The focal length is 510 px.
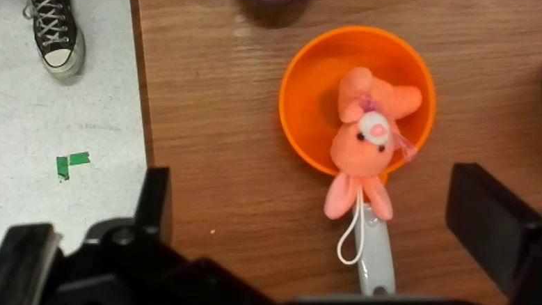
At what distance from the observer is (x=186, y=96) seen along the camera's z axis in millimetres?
326

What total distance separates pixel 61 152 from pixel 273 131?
2.817 feet

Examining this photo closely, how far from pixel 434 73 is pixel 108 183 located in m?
0.87

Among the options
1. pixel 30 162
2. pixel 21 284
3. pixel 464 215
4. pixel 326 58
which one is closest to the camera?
pixel 21 284

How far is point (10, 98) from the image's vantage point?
105.4 cm

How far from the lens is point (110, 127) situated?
1069 mm

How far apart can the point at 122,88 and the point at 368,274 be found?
2.897 ft

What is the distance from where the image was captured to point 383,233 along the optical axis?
1.000 ft

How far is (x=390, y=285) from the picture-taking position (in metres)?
0.30

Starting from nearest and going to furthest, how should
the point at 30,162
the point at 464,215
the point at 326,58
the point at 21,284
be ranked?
the point at 21,284, the point at 464,215, the point at 326,58, the point at 30,162

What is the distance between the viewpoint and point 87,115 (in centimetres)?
106.6

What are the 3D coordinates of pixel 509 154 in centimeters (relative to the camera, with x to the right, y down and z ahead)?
(14.9, 0.1, 33.8)

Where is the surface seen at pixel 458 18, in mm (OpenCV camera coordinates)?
(119, -87, 339)

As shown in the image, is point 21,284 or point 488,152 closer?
point 21,284

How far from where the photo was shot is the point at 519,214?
0.440ft

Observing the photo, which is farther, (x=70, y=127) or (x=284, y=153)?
(x=70, y=127)

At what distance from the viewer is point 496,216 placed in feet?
0.47

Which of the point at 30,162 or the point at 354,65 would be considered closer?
the point at 354,65

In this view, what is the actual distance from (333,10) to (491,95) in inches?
4.47

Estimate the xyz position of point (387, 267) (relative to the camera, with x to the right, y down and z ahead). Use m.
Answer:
(0.065, 0.065, 0.303)

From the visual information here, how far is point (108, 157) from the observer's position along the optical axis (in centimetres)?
106.7

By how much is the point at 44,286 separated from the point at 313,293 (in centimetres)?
25.1

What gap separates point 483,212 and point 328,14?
21.5 cm
